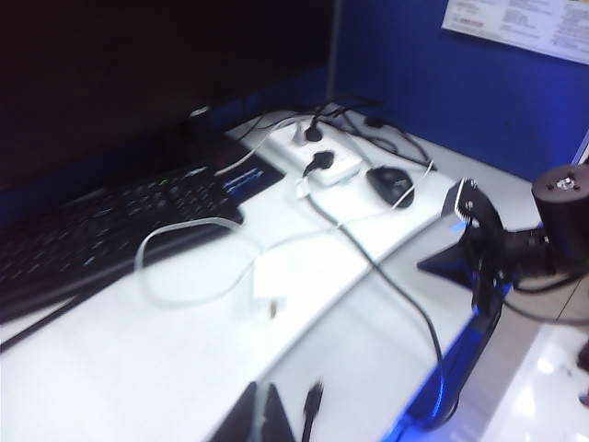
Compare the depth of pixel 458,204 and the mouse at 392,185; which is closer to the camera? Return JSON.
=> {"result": "pixel 458,204"}
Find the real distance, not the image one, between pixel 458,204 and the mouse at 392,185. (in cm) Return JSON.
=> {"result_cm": 25.2}
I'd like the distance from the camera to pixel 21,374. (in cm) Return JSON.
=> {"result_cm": 45.9}
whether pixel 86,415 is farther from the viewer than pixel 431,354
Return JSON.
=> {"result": false}
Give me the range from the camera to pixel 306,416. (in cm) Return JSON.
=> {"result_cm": 47.1}
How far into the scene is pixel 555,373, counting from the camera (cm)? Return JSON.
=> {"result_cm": 53.7}
